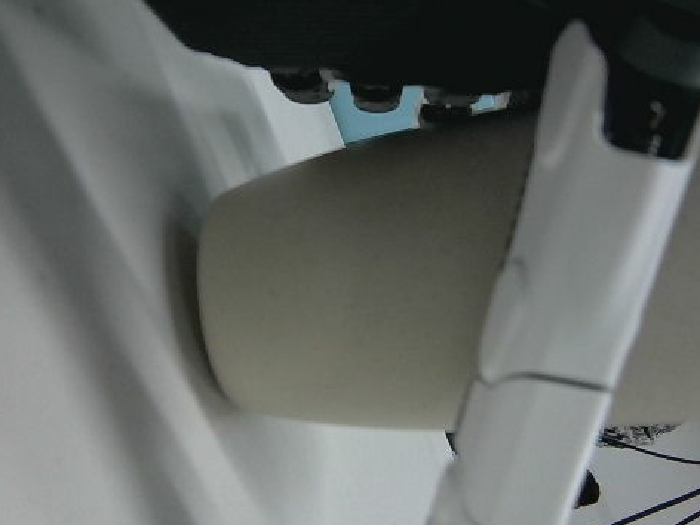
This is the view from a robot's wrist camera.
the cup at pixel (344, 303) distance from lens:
12 cm
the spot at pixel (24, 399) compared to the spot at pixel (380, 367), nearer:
the spot at pixel (24, 399)
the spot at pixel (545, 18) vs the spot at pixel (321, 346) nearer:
the spot at pixel (545, 18)
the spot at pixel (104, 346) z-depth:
12 cm
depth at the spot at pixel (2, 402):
9 cm
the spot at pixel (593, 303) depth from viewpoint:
8 cm
